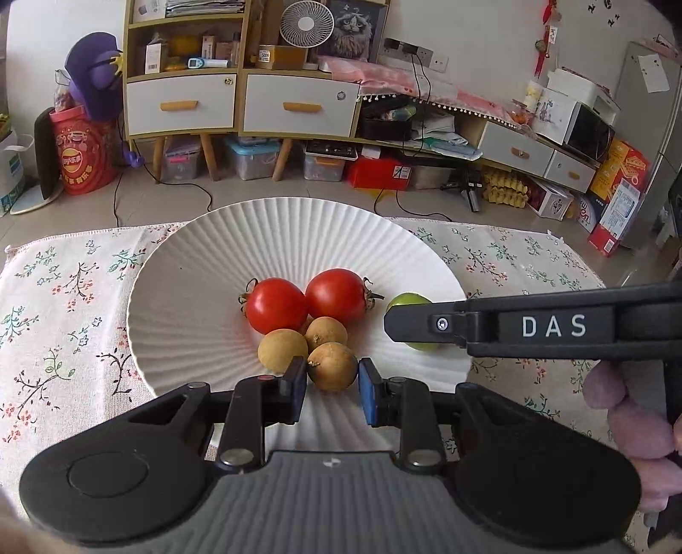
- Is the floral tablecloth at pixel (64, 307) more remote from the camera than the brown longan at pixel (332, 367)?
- yes
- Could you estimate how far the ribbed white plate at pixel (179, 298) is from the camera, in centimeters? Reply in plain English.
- Estimated at 17.7cm.
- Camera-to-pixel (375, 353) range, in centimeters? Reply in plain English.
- I'd say 18.7cm.
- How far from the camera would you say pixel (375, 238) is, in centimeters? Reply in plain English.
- Maybe 24.3cm.
